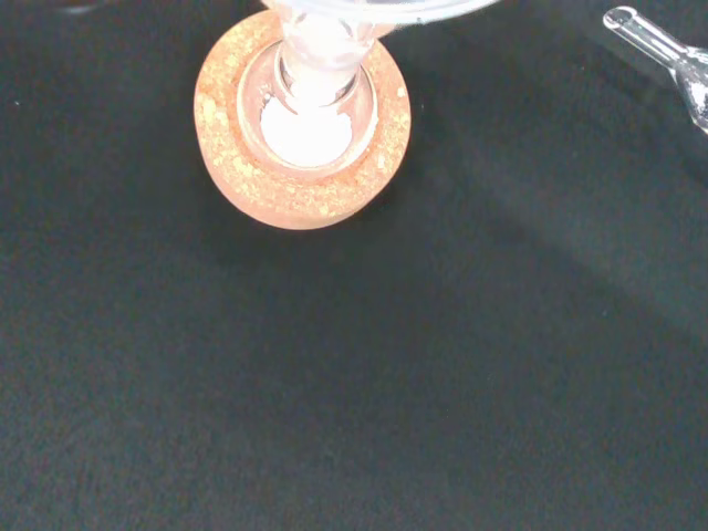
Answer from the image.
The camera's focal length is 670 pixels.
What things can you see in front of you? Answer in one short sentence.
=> I see a cork-like ring with clear glassware in it, part of another clear glass piece at the right, and a dark surface.
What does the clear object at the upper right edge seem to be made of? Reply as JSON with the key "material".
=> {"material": "glass"}
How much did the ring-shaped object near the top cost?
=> Can't tell from the photo.
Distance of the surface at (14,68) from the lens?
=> ~26 centimetres
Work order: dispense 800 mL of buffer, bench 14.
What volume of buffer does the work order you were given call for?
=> 800 mL
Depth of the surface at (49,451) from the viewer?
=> ~25 centimetres
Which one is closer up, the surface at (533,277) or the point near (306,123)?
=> the point near (306,123)
